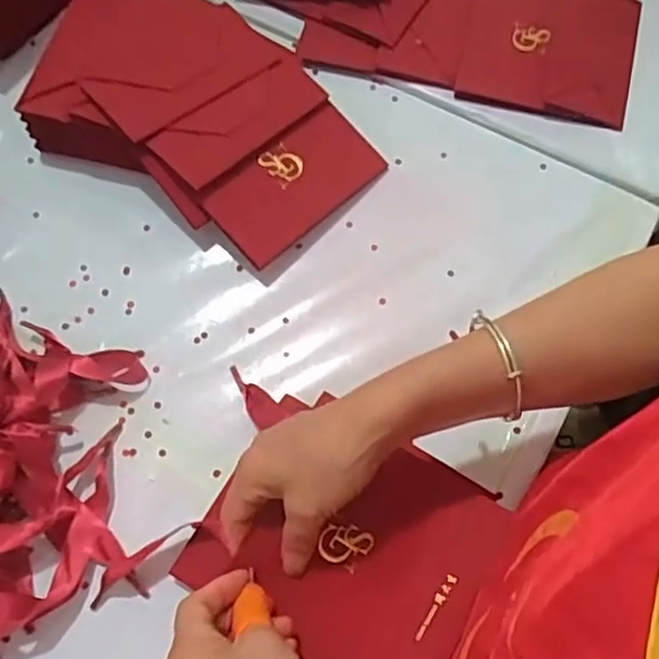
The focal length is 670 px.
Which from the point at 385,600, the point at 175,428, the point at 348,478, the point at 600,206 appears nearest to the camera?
the point at 348,478

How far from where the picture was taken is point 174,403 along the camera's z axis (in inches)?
19.02

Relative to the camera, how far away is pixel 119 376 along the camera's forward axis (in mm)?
479

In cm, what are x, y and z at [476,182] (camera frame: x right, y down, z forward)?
(11.9, -11.8, 54.6)

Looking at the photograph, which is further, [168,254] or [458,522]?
[168,254]

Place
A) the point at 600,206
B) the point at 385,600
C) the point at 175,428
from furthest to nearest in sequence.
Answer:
the point at 600,206 → the point at 175,428 → the point at 385,600

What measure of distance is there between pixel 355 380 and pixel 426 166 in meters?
0.193

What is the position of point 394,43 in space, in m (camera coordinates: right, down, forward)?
(0.055, -0.239, 0.580)

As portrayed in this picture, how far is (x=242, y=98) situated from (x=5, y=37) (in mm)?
231

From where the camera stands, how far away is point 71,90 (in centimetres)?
51.7

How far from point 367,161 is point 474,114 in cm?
10.0

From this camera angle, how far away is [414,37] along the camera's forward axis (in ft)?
1.905

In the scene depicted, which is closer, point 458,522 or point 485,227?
point 458,522

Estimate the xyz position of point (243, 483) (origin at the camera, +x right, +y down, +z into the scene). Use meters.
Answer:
(-0.047, 0.085, 0.370)

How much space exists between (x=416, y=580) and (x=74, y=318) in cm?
31.3

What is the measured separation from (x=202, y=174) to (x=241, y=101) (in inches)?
2.70

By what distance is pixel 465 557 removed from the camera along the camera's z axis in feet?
1.283

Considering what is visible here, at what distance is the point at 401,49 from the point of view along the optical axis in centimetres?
57.8

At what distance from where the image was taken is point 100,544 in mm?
439

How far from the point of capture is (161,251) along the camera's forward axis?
532 mm

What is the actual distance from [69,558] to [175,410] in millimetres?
118

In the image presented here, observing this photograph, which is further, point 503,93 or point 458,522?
point 503,93

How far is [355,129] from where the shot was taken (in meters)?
0.551
